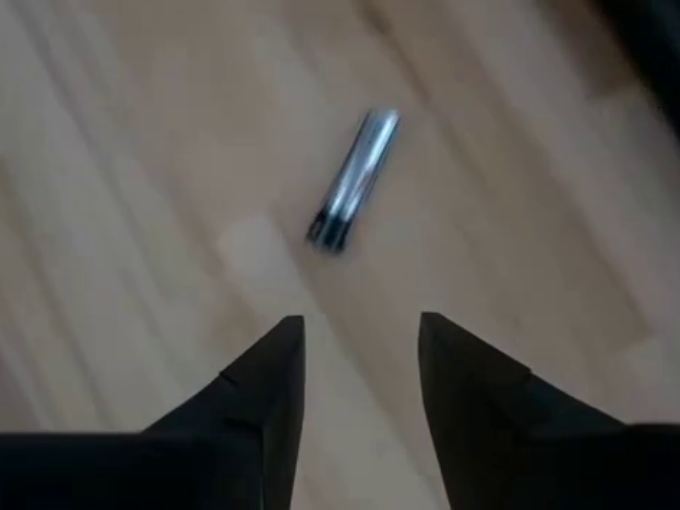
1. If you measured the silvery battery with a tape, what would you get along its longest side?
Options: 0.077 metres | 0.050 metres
0.050 metres
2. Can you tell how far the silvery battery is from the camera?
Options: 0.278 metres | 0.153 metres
0.153 metres
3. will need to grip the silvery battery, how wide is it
0.013 metres.
